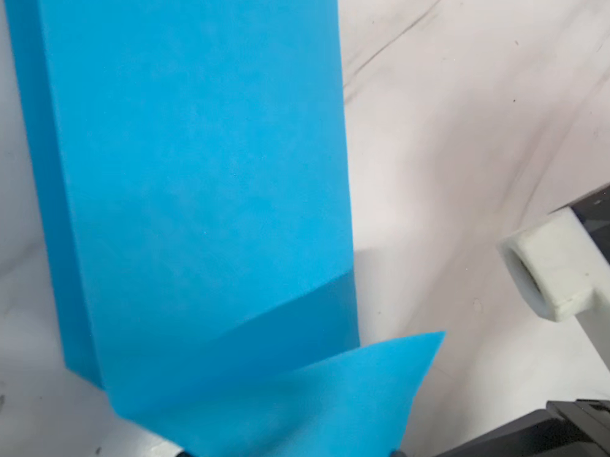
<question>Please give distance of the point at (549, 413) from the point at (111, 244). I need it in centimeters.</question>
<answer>~16.8 centimeters</answer>
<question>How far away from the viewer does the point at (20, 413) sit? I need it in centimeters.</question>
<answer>I'd estimate 9.1 centimeters.</answer>
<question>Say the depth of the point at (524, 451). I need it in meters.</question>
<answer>The depth is 0.153 meters.</answer>
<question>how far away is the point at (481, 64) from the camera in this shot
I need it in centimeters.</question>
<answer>Approximately 22.1 centimeters.</answer>
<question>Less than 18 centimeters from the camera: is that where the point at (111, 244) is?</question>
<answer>Yes.</answer>
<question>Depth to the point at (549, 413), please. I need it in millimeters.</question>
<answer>162 millimeters or so.</answer>
